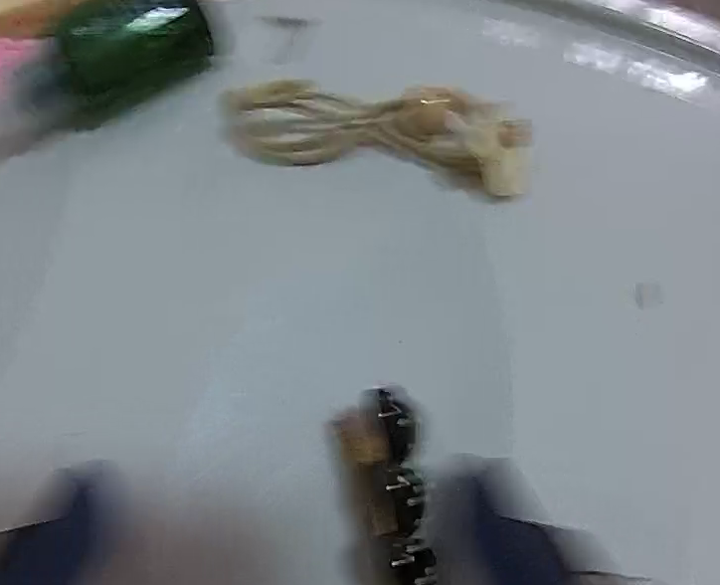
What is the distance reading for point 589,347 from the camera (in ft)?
0.451

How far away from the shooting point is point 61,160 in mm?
162

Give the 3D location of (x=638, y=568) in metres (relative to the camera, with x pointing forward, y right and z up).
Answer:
(0.110, 0.061, -0.056)

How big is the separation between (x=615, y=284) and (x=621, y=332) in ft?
0.046

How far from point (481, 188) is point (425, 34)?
7.1 centimetres

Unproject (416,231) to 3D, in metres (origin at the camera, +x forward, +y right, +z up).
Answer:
(0.152, 0.014, 0.015)

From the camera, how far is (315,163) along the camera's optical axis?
163 millimetres

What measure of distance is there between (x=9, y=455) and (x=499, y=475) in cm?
10.6

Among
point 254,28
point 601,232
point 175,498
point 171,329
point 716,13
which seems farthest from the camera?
point 716,13

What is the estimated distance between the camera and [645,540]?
0.371 feet

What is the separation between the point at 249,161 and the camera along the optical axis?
162 millimetres

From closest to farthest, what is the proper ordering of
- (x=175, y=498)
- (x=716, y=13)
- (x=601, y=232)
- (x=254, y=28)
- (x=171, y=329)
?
1. (x=175, y=498)
2. (x=171, y=329)
3. (x=601, y=232)
4. (x=254, y=28)
5. (x=716, y=13)

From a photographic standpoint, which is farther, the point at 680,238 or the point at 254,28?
the point at 254,28

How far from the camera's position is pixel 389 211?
0.509ft

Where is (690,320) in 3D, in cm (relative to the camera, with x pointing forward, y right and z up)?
(14.3, 8.7, -0.6)

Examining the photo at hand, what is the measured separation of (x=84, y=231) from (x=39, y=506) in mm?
73

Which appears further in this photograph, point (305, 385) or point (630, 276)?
point (630, 276)

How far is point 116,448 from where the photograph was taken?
11.8 cm

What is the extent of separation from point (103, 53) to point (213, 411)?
107 millimetres

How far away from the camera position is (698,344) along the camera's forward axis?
0.140 metres

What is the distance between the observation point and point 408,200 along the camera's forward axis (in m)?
0.158

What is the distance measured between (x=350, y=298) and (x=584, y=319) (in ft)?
0.187

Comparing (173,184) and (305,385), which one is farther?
(173,184)
